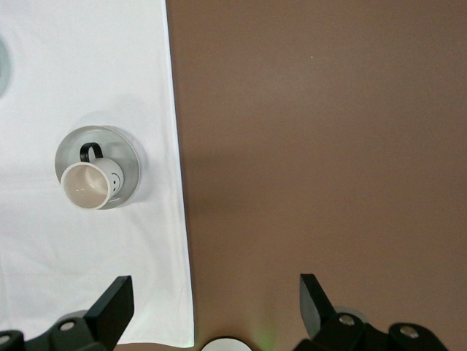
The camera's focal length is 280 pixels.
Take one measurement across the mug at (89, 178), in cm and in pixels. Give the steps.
True span: about 10.9 cm
Edges: (69, 199), (110, 159)
Span in the image = sqrt((110 - 69)^2 + (199 - 159)^2) = 57 px
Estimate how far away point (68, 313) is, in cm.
70.3
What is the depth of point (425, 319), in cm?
67.9
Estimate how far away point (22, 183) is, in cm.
63.7
